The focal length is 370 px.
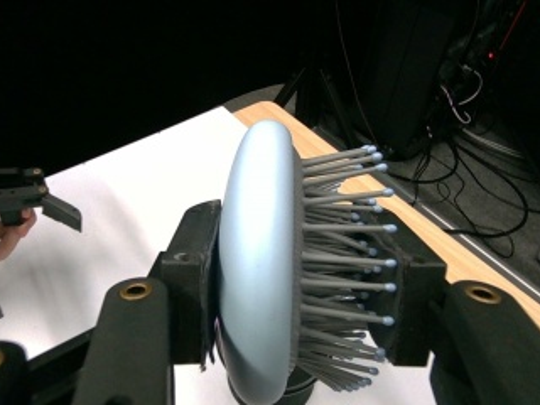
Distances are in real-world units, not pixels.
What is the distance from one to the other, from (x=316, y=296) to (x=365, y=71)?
4.890ft

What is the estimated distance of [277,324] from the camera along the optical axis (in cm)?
7.2

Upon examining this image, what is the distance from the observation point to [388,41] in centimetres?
131.0

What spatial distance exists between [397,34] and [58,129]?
44.10 inches

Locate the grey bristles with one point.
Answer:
[343,253]

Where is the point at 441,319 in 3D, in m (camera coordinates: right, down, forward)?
(0.032, 0.022, 0.071)

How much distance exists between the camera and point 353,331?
9.1cm

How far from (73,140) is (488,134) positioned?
1.67 meters

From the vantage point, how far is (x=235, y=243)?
0.07m

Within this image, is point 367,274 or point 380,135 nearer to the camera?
point 367,274

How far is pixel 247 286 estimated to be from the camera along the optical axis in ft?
0.23

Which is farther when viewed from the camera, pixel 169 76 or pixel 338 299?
pixel 169 76

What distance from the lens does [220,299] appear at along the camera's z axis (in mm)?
77

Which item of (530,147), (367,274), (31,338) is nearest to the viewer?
(367,274)

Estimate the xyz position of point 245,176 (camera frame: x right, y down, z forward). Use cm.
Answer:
(-0.5, -0.6, 8.1)

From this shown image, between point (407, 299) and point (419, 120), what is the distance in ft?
4.78

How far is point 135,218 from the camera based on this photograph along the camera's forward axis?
47.0cm

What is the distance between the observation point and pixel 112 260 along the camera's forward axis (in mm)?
428
